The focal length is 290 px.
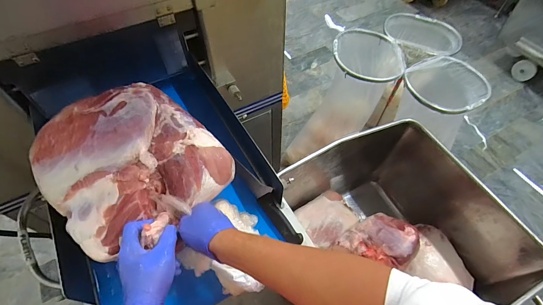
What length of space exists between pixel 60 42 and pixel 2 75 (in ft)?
0.44

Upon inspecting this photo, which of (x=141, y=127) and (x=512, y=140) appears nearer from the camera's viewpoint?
(x=141, y=127)

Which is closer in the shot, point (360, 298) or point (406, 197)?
point (360, 298)

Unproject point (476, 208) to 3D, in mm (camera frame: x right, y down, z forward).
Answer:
(744, 204, 1014)

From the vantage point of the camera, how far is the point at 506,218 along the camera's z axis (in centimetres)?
90.6

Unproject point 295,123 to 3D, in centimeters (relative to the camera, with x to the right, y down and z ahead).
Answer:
(17.4, -20.5, 204.1)

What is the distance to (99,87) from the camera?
2.371 ft

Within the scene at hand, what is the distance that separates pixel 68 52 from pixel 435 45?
5.067 feet

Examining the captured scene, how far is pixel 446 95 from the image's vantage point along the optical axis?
4.039 feet

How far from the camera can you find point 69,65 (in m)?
0.67

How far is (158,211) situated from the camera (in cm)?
51.7

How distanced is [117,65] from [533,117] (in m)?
2.64

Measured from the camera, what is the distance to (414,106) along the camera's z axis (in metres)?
1.17

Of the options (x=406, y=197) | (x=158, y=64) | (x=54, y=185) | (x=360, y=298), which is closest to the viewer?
(x=360, y=298)

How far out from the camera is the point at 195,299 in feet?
1.81

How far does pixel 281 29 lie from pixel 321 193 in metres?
0.72

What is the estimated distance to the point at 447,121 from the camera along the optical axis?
121.0 centimetres

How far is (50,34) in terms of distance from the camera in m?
0.62

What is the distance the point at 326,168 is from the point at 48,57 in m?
0.93

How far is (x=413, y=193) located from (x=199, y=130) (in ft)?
3.70

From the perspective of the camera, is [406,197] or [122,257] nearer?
[122,257]

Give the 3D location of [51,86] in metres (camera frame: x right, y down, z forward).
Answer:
(-0.509, -0.151, 0.675)

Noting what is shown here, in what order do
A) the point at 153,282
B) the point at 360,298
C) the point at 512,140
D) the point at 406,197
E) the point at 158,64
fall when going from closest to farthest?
the point at 360,298
the point at 153,282
the point at 158,64
the point at 406,197
the point at 512,140
